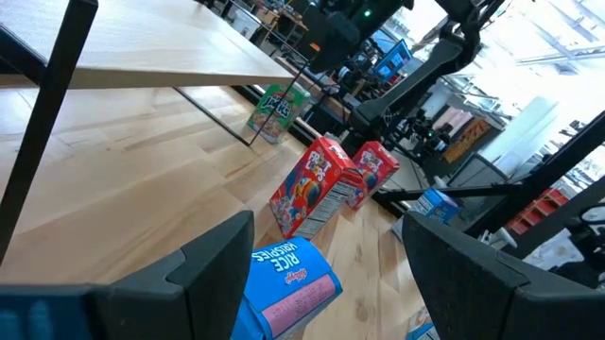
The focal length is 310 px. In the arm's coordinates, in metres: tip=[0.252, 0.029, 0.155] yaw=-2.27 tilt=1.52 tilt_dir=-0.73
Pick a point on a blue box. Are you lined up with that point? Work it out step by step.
Blue box: at (293, 284)
Going straight down, the gripper lands at: (264, 304)
Offset right in the picture ~ 0.013 m
Offset up in the picture ~ 0.017 m
Picture right, in the arm's axes = (cos(yaw), sin(yaw)) = (cos(-2.27), sin(-2.27)) = (-0.644, -0.765)
Picture up, in the arm's axes = (-sin(yaw), cos(yaw)) = (0.765, -0.644)
Move = offset right * picture right + offset up * picture up = 0.013 * (-0.644, -0.765) + 0.017 * (0.765, -0.644) = (0.005, -0.021) m
New position = tip + move = (0.252, 0.029) + (0.005, -0.021) = (0.257, 0.008) m
Length of the move = sqrt(0.005**2 + (-0.021)**2) = 0.022 m
Lined up (within 0.02 m)? 0.022 >= 0.02, so no
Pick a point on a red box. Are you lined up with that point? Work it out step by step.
Red box: at (322, 180)
Going straight down, the gripper lands at: (264, 304)
Offset right in the picture ~ 0.064 m
Offset up in the picture ~ 0.245 m
Picture right, in the arm's axes = (cos(yaw), sin(yaw)) = (cos(-2.27), sin(-2.27)) = (-0.644, -0.765)
Picture up, in the arm's axes = (-sin(yaw), cos(yaw)) = (0.765, -0.644)
Move = offset right * picture right + offset up * picture up = 0.064 * (-0.644, -0.765) + 0.245 * (0.765, -0.644) = (0.146, -0.207) m
New position = tip + move = (0.252, 0.029) + (0.146, -0.207) = (0.398, -0.178) m
Length of the move = sqrt(0.146**2 + (-0.207)**2) = 0.253 m
Lined up (within 0.02 m)? 0.253 >= 0.02, so no
